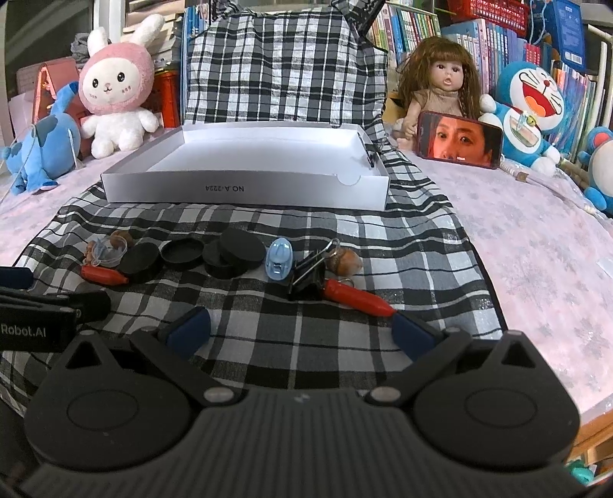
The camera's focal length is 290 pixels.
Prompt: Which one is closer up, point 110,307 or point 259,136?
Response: point 110,307

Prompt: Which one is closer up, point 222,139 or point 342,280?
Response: point 342,280

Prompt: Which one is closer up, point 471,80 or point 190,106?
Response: point 471,80

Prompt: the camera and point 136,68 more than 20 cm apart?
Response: yes

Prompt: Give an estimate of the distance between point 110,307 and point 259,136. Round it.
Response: 37 cm

